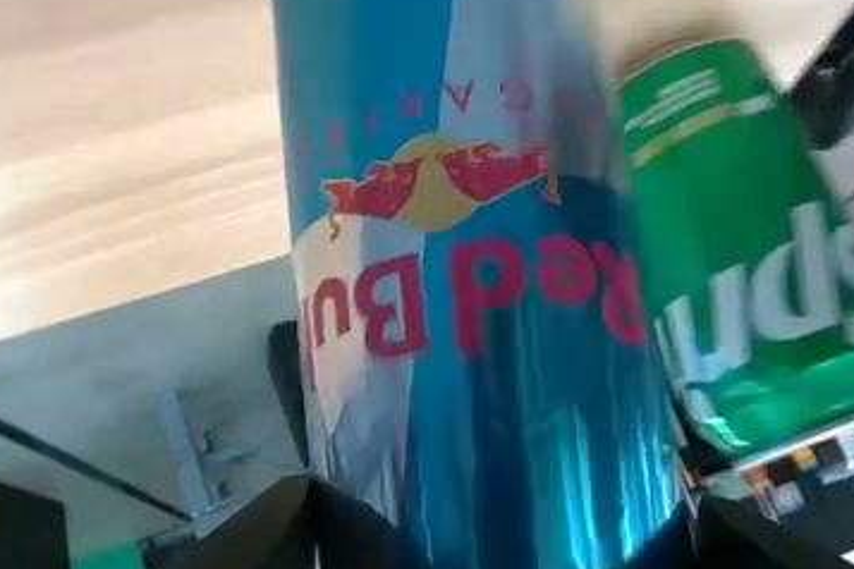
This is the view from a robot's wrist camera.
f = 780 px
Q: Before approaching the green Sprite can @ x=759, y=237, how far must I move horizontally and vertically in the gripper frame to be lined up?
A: 74 mm right, 23 mm up
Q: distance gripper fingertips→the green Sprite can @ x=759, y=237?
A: 139 mm
